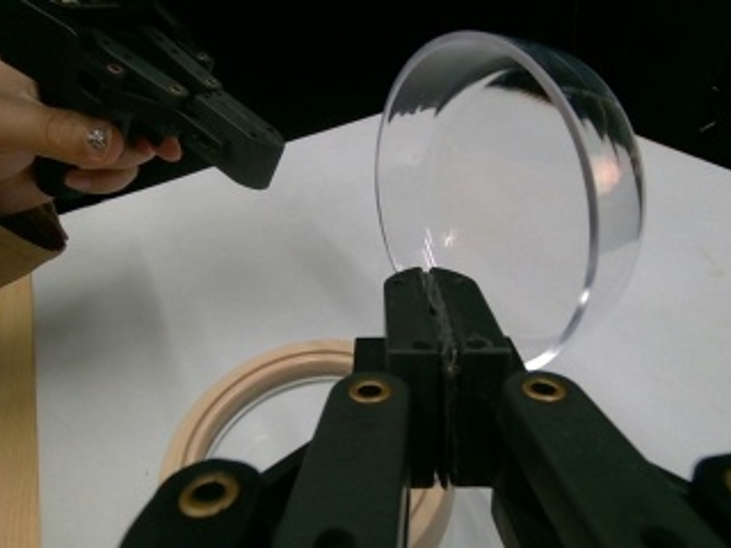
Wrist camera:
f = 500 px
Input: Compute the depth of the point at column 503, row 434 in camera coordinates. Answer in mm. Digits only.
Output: 69
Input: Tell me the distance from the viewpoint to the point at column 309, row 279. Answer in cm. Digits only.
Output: 33.8
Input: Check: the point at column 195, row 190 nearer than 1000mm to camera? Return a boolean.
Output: true
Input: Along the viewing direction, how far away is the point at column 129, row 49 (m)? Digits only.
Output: 0.218
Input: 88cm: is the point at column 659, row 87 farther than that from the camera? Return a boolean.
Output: true
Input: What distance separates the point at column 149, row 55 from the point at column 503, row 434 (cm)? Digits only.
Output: 22.5
